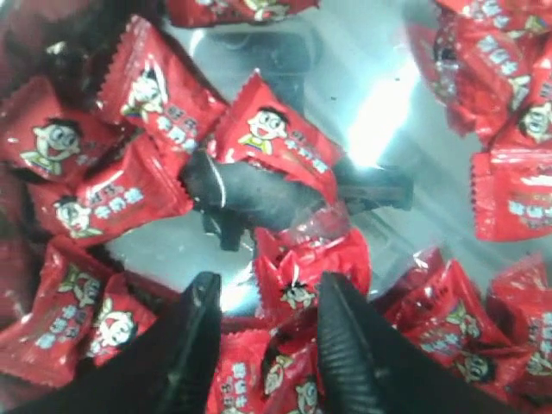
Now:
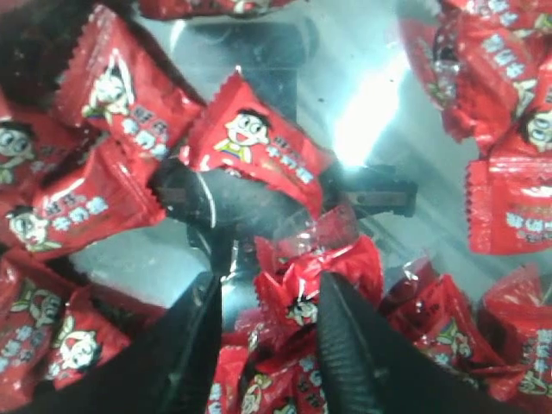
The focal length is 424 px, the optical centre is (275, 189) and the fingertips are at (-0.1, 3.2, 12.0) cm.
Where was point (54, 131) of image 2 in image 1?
[97, 128]
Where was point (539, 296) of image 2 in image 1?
[544, 282]
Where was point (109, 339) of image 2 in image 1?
[144, 319]
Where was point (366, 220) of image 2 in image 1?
[367, 214]
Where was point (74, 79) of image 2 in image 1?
[114, 82]
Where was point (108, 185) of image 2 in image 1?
[142, 177]
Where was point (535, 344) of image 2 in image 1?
[540, 326]
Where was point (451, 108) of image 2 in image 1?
[453, 104]
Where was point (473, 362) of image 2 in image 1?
[481, 343]
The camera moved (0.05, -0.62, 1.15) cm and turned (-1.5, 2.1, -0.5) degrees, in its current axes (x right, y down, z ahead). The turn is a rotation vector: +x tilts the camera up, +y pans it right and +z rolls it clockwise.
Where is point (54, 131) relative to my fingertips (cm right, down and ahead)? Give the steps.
Match in image 1: (97, 128)
Lens distortion: small
Without the rotation = (97, 128) rotated by (1.5, -2.1, 0.5) degrees = (78, 114)
Shift in x = 78 - 54 = 24 px
Pixels from centre = 78 - 275 = -197 px
Depth = (focal length * move right - pixels from centre * move ahead) / shift = (424 * 0.05 - (-197) * 1.15) / 24 = (21.2 - (-226.55)) / 24 = 247.75 / 24 = 10.3 cm
Right of the camera = (x - centre x) * depth / focal length = (54 - 275) * 10.3 / 424 = -5.4 cm
Down from the camera = (y - centre y) * depth / focal length = (131 - 189) * 10.3 / 424 = -1.4 cm
Offset = (right, down, depth) - fingertips = (-5.4, -1.4, 10.3) - (-0.1, 3.2, 12.0) = (-5.3, -4.6, -1.7) cm
Would closing now pinch that exact spot? no
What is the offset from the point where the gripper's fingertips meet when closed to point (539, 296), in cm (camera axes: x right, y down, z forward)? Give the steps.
Match in image 1: (544, 282)
Lens distortion: small
Without the rotation = (544, 282) rotated by (1.5, -2.1, 0.5) degrees = (521, 271)
Shift in y = 271 - 296 = -25 px
Pixels from centre = 271 - 189 = 82 px
Depth = (focal length * move down - pixels from centre * move ahead) / shift = (424 * (-0.62) - 82 * 1.15) / (-25) = (-262.88 - 94.3) / (-25) = -357.18 / (-25) = 14.3 cm
Right of the camera = (x - centre x) * depth / focal length = (539 - 275) * 14.3 / 424 = 8.9 cm
Down from the camera = (y - centre y) * depth / focal length = (296 - 189) * 14.3 / 424 = 3.6 cm
Offset = (right, down, depth) - fingertips = (8.9, 3.6, 14.3) - (-0.1, 3.2, 12.0) = (9.0, 0.4, 2.3) cm
Would closing now pinch that exact spot? no
